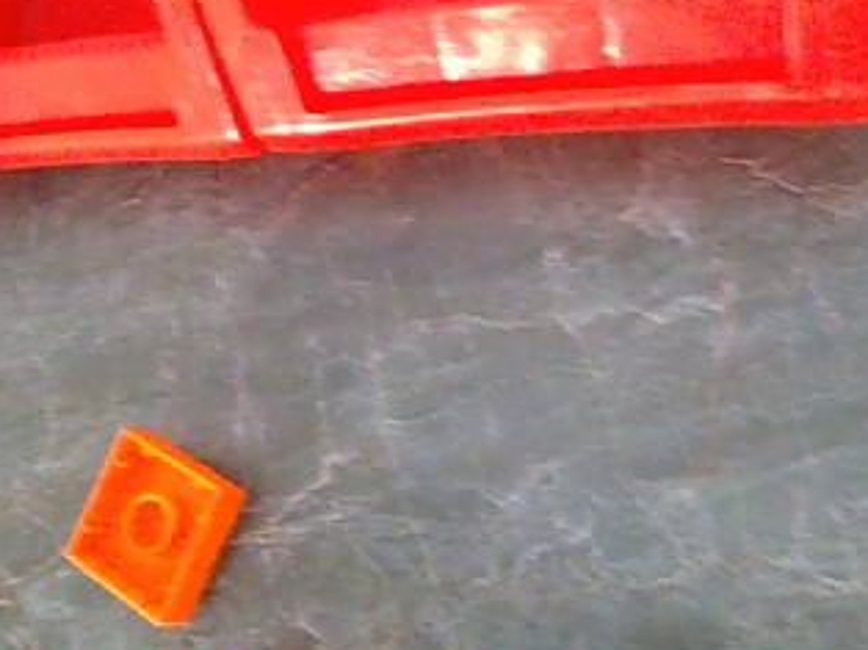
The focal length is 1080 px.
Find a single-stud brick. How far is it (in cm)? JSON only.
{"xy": [156, 526], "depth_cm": 23.6}
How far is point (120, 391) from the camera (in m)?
0.26
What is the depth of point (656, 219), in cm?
21.0
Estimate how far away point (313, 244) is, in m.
0.25
